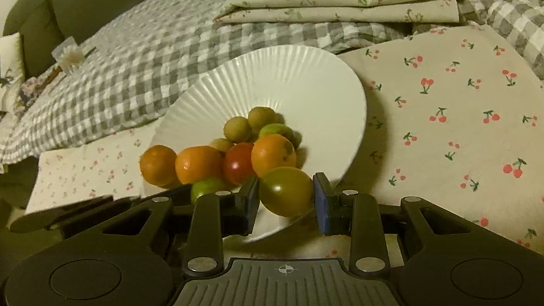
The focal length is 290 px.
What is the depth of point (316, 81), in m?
0.263
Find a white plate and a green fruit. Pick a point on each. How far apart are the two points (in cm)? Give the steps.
White plate: pixel (317, 93), depth ≈ 25.8 cm
Green fruit: pixel (262, 115), depth ≈ 26.2 cm
Offset in the image plane ≈ 5.4 cm
Depth offset = 26.2 - 25.8 = 0.4 cm
Straight-line distance = √(offset in the image plane² + depth offset²) = √(5.4² + 0.4²) = 5.4 cm
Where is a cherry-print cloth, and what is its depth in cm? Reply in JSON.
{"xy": [464, 131], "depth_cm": 18.7}
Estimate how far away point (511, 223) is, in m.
0.131
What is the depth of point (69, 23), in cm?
84.5
